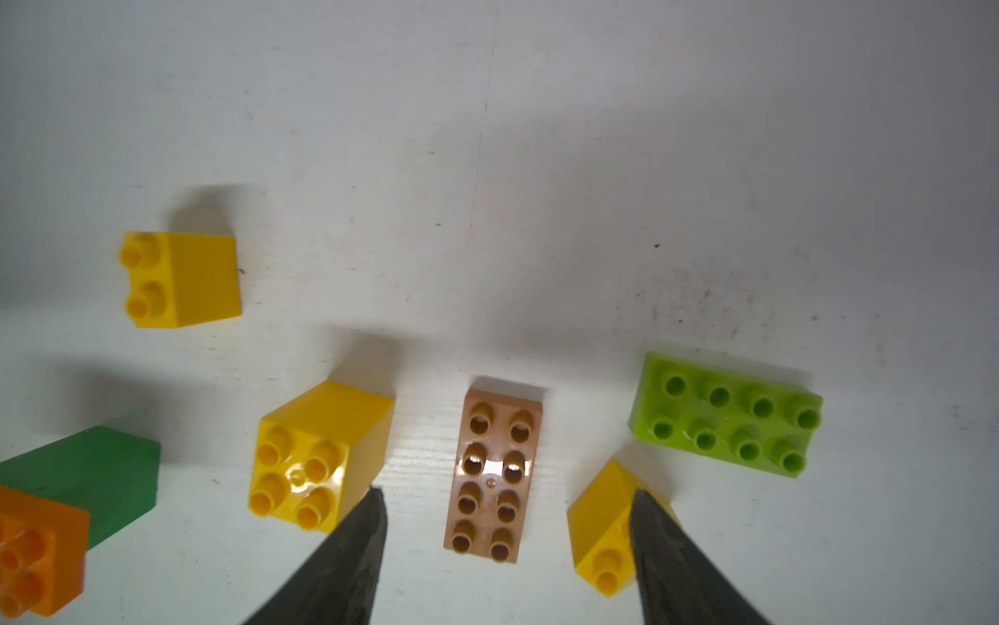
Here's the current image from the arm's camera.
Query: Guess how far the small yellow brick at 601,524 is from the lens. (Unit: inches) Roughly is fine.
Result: Approximately 5 in
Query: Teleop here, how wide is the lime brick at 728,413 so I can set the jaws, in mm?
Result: Approximately 33 mm
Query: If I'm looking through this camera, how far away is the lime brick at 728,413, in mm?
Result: Approximately 136 mm
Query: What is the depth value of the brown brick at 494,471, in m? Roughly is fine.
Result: Approximately 0.14 m
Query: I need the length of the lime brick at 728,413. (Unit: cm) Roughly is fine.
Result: Approximately 7 cm
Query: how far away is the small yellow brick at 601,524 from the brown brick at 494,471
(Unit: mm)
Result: Approximately 44 mm
